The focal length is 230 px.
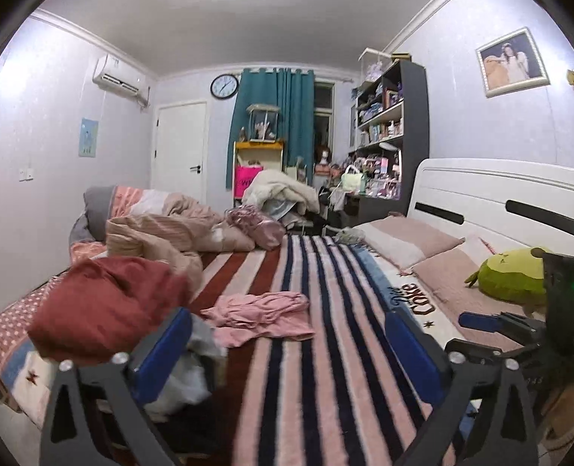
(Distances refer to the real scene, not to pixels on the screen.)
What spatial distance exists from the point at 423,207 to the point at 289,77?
2.555m

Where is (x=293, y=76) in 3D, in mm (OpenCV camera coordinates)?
(80, -2231, 2717)

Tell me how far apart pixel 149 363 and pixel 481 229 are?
4.239ft

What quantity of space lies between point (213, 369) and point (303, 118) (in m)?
3.115

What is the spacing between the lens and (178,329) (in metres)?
0.097

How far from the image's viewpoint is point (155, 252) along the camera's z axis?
52.4 cm

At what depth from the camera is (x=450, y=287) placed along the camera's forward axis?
0.659 metres

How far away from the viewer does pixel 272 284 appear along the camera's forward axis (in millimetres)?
838

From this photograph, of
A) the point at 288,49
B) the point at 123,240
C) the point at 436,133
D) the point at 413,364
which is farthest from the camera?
the point at 288,49

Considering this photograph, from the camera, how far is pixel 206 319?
569mm

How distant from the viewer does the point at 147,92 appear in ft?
8.223

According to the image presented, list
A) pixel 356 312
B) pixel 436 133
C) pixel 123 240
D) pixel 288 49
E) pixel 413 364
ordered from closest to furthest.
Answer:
pixel 413 364 < pixel 123 240 < pixel 356 312 < pixel 436 133 < pixel 288 49

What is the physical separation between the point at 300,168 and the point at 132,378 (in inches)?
120.32

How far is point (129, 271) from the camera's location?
0.791ft

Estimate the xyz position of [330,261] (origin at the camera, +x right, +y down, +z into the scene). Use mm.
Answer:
(213, 136, 1101)

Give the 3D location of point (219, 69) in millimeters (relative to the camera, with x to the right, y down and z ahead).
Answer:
(-1011, -2473, 2725)

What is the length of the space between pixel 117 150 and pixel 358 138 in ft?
10.043

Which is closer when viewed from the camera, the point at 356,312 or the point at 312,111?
the point at 356,312

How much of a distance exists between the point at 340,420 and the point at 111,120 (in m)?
3.252

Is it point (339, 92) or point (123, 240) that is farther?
point (339, 92)

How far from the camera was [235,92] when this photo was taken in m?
2.828

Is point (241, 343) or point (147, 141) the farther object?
point (147, 141)

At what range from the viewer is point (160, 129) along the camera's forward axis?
9.565 feet
